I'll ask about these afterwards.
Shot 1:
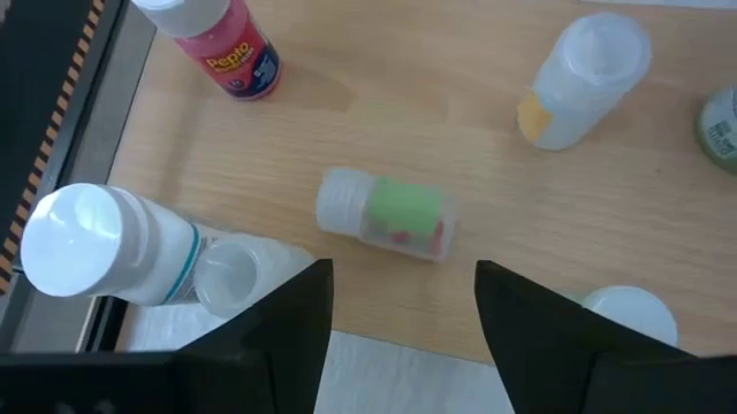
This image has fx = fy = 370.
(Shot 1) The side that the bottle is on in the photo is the right.
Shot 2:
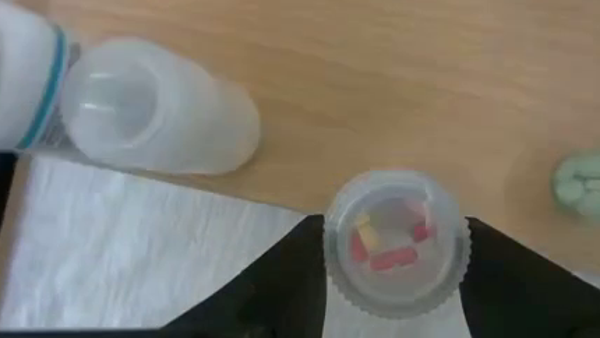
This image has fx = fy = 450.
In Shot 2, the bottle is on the left.
